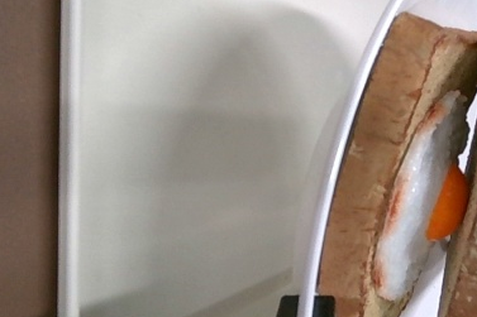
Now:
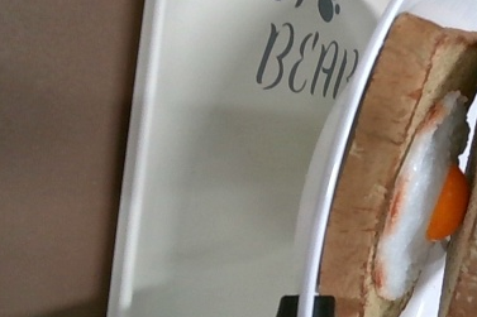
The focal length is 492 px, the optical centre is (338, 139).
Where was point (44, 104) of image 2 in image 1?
out of view
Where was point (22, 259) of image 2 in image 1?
out of view
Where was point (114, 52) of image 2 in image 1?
out of view
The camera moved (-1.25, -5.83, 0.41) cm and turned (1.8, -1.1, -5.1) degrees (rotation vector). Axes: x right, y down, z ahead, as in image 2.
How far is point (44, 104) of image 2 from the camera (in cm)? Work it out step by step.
Match in image 1: out of view, so can't triangulate
Depth by eye ≈ 13.3 cm
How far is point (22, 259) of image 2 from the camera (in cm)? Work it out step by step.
Match in image 1: out of view, so can't triangulate
Depth by eye ≈ 13.3 cm
